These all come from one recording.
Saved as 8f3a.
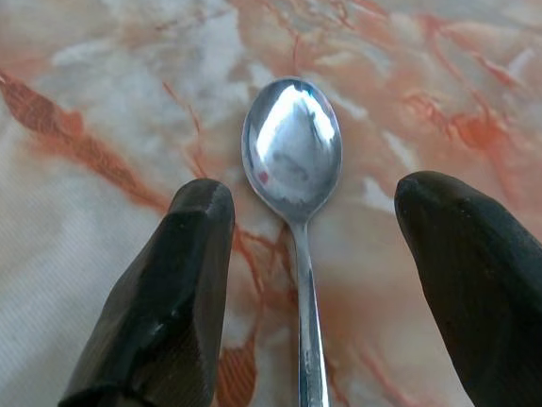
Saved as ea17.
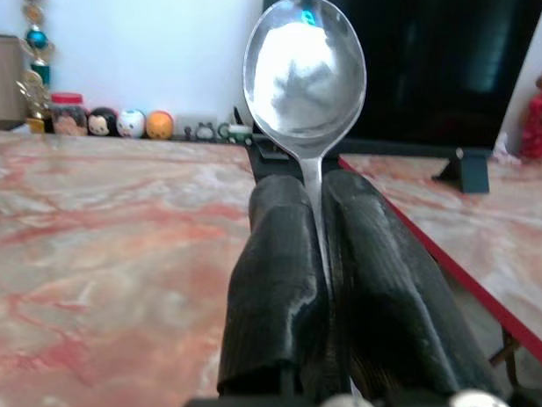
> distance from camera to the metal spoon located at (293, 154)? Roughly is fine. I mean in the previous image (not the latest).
6 in.
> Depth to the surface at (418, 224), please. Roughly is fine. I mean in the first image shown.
4 in.
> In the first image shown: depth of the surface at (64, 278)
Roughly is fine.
5 in.
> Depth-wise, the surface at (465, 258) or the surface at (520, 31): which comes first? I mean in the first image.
The surface at (465, 258).
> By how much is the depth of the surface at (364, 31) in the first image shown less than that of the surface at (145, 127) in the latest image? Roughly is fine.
47 in.
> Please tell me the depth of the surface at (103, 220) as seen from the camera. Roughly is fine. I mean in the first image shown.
6 in.
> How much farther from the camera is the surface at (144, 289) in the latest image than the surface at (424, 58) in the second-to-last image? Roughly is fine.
5 in.
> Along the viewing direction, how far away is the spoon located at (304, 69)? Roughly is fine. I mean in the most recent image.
4 in.
